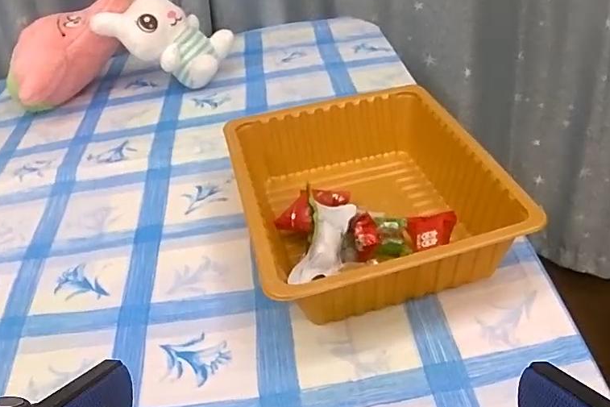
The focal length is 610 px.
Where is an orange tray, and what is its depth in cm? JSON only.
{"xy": [396, 150], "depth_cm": 64.1}
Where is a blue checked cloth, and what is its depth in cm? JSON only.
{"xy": [15, 248], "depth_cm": 57.0}
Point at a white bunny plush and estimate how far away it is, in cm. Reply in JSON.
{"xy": [155, 30], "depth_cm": 75.9}
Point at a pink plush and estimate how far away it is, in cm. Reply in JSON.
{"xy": [56, 59], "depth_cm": 76.7}
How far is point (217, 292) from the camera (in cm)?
49.8
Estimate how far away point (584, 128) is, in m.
1.278
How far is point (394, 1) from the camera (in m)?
1.071
